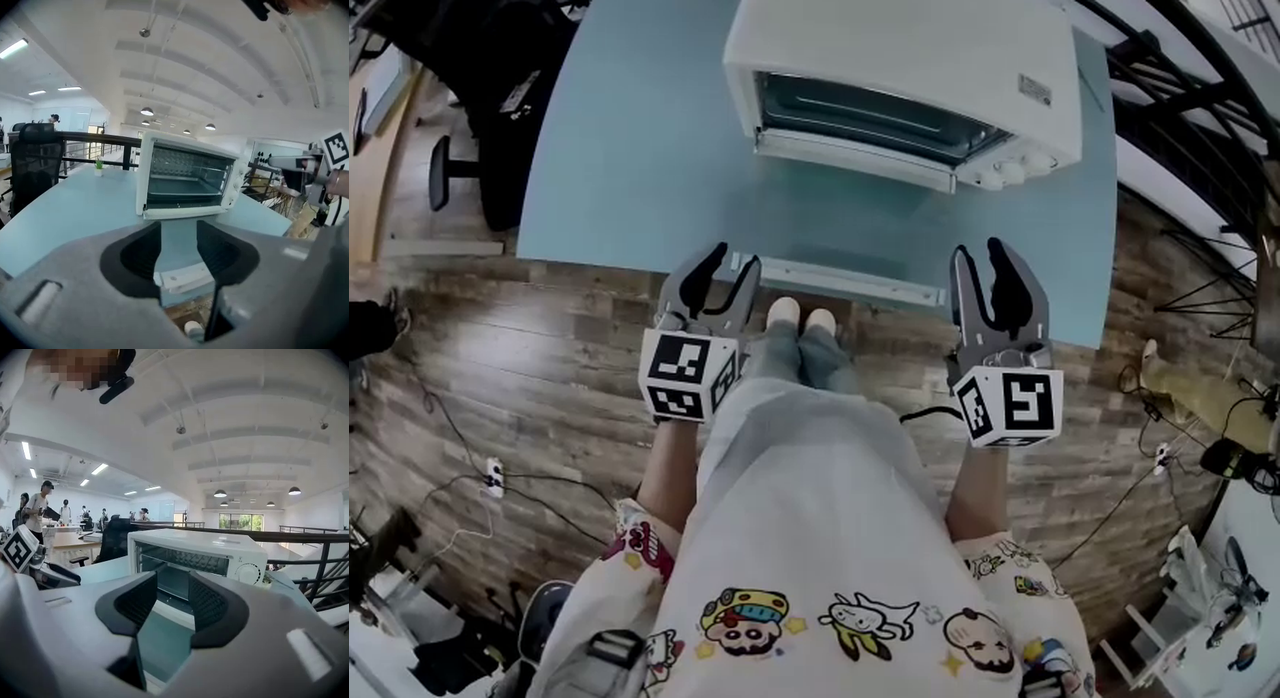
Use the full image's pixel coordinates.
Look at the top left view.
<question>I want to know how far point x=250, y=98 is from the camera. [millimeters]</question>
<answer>Approx. 2953 millimeters.</answer>
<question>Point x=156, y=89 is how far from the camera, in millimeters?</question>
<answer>Approx. 3742 millimeters.</answer>
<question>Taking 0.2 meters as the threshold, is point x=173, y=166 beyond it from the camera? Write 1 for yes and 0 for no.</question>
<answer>1</answer>
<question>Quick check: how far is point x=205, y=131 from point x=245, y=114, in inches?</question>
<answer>Approx. 99 inches.</answer>
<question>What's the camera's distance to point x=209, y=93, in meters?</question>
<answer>Approx. 3.58 meters.</answer>
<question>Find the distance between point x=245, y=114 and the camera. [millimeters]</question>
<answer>Approx. 3834 millimeters.</answer>
